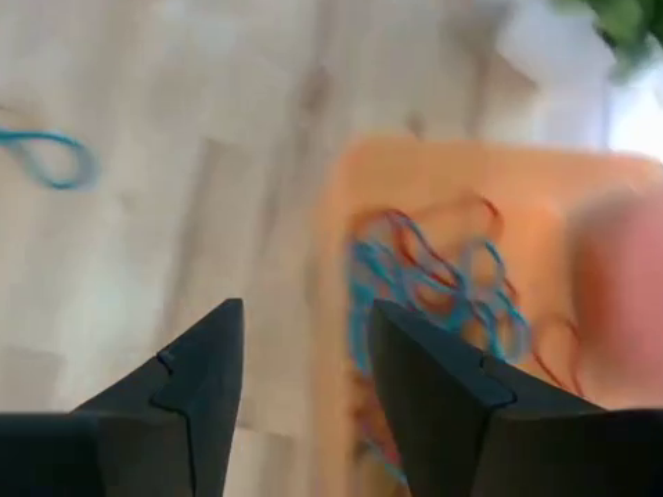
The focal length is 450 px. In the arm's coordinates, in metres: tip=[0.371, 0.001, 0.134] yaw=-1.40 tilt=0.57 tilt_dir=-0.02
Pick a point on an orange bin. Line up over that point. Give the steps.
Orange bin: pixel (593, 247)
Where the gripper would land: (258, 331)
Gap right in the image ≈ 0.209 m
Gap up in the image ≈ 0.053 m
Image right, in the arm's axes = (cos(yaw), sin(yaw)) = (cos(-1.40), sin(-1.40)) = (0.170, -0.985)
Image up, in the arm's axes = (-sin(yaw), cos(yaw)) = (0.985, 0.170)
Move = gap right × image right + gap up × image up = 0.209 × (0.170, -0.985) + 0.053 × (0.985, 0.170) = (0.088, -0.197) m
Target = tip + move = (0.371, 0.001) + (0.088, -0.197) = (0.459, -0.196) m
Distance to move = √(0.088² + (-0.197)²) = 0.216 m
Already lined up (within 0.02 m)? 0.216 ≥ 0.02, so no
